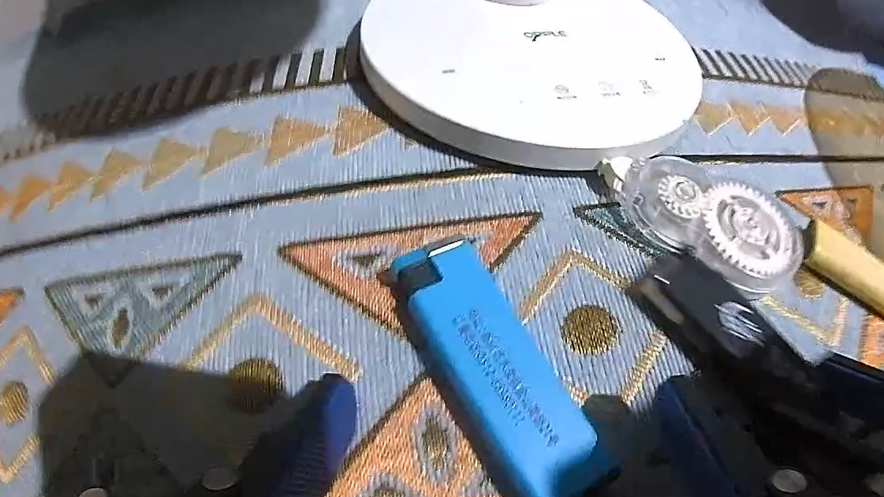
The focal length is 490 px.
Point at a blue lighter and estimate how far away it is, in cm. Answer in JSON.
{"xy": [544, 447], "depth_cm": 11.1}
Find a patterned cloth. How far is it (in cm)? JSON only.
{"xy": [119, 279], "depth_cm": 12.7}
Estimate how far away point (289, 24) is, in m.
0.209
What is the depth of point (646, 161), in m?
0.169
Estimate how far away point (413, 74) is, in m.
0.172
